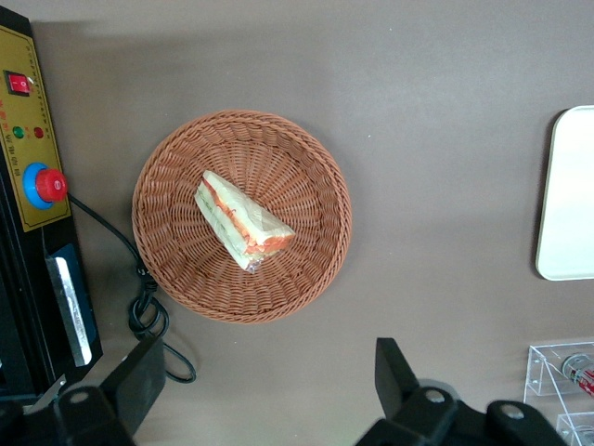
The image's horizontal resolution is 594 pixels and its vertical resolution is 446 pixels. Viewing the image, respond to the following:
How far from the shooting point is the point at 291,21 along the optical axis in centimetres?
47.5

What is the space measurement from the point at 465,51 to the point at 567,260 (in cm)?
36.2

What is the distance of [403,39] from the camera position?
485 mm

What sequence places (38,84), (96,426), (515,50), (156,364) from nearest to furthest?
1. (96,426)
2. (156,364)
3. (38,84)
4. (515,50)

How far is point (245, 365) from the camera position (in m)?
0.598

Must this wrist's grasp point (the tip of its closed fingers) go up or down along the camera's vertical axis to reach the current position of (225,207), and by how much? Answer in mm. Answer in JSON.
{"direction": "up", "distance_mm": 77}

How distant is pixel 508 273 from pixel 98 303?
651 mm

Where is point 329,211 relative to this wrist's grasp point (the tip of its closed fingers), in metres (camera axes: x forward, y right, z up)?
(0.341, 0.055, 0.075)

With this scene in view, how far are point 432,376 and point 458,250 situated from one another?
22.9 cm

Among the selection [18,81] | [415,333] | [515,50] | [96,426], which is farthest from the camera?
[415,333]

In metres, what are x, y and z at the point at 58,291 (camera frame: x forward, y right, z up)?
(0.447, -0.302, -0.079)

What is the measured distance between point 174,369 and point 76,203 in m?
0.304

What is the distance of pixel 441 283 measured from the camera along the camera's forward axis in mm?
575

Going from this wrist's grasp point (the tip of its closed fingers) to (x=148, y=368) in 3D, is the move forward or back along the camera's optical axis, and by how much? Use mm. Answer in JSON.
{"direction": "back", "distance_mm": 30}

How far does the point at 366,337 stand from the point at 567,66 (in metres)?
0.494

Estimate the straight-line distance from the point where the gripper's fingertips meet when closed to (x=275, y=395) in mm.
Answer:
509

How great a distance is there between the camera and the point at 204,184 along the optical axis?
485 millimetres

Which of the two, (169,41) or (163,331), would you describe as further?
(163,331)

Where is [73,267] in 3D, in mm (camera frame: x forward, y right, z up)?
(489, -308, -54)

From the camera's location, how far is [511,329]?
60.0cm

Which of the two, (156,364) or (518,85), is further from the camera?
(518,85)

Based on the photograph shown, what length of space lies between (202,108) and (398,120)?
275mm

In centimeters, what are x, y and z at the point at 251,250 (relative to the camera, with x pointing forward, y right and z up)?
(41.9, -5.5, -2.6)

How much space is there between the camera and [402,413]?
0.097 m

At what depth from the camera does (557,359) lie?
2.022 ft

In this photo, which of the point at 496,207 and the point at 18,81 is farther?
the point at 496,207

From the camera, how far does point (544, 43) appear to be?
1.618ft
